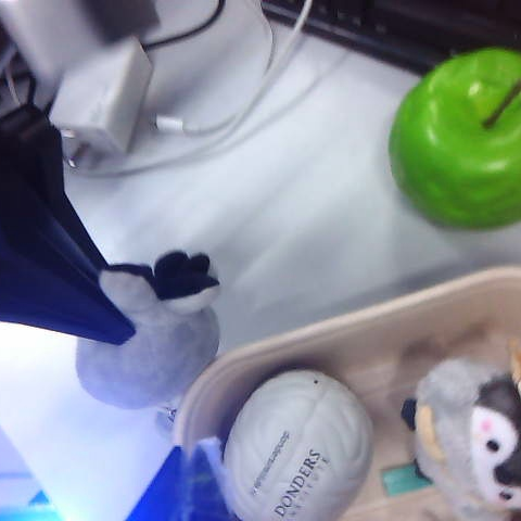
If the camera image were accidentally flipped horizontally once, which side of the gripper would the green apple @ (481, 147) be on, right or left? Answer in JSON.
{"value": "left"}

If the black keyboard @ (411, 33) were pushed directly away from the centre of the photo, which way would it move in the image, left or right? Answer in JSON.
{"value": "right"}

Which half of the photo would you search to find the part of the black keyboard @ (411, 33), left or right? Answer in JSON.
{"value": "right"}

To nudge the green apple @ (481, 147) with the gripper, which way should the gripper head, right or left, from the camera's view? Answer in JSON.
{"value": "right"}

